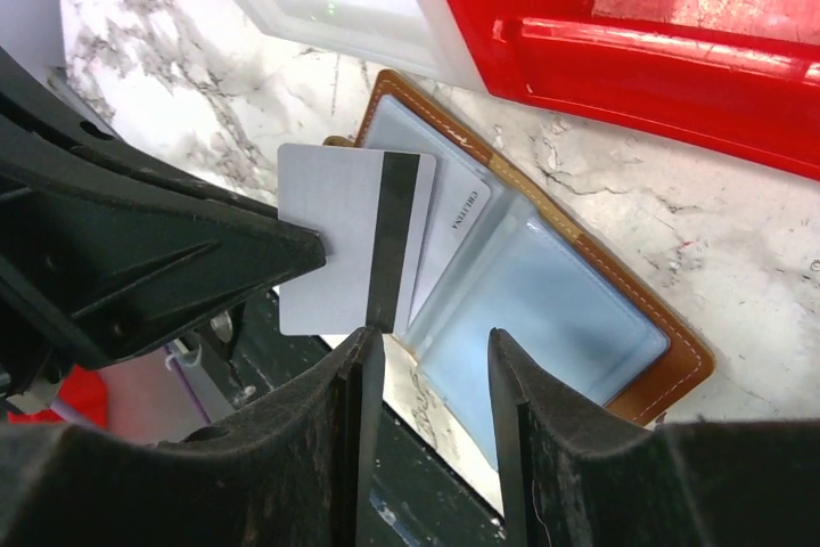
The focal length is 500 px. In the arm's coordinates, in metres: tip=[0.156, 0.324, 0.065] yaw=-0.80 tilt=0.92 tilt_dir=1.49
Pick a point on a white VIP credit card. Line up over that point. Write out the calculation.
White VIP credit card: at (353, 190)
Spot straight below the gripper: (515, 306)
Gap right in the image ≈ -0.047 m
Gap up in the image ≈ 0.042 m
Image right, in the arm's axes = (cos(yaw), sin(yaw)) = (cos(-0.80), sin(-0.80)) = (0.697, -0.717)
Image up, in the arm's axes = (-sin(yaw), cos(yaw)) = (0.717, 0.697)
Move = gap right · image right + gap up · image up = -0.047 · (0.697, -0.717) + 0.042 · (0.717, 0.697) = (-0.003, 0.063) m
New position = tip + move = (0.156, 0.324) + (-0.003, 0.063) = (0.153, 0.387) m
Distance to move = √((-0.003)² + 0.063²) = 0.063 m
Lined up before moving (within 0.02 m)? 0.063 ≥ 0.02, so no
